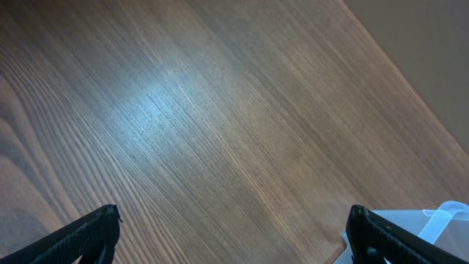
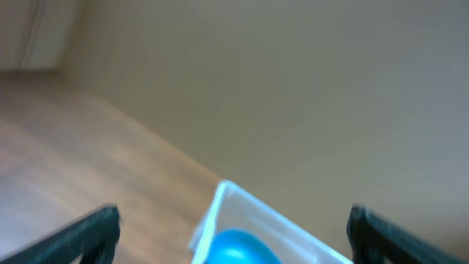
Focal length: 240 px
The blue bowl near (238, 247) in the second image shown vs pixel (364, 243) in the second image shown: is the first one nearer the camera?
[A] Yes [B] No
[B] No

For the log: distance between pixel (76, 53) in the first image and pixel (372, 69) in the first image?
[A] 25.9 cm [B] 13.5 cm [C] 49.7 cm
[C] 49.7 cm

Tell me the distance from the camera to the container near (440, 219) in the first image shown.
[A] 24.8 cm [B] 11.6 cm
[A] 24.8 cm

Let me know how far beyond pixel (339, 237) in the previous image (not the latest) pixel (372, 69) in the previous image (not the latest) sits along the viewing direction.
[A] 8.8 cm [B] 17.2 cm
[A] 8.8 cm

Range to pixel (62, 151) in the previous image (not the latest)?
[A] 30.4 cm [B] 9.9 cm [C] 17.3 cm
[A] 30.4 cm

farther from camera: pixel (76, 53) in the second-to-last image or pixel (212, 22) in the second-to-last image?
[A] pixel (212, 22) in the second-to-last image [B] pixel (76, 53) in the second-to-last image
[A] pixel (212, 22) in the second-to-last image

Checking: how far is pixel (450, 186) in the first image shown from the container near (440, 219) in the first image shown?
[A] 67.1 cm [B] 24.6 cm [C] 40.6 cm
[B] 24.6 cm

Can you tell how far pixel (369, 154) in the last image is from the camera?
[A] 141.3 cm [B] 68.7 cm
[B] 68.7 cm

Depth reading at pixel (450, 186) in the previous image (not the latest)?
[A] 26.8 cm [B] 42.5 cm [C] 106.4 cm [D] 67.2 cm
[B] 42.5 cm

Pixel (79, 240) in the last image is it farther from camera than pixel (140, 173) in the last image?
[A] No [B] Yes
[A] No

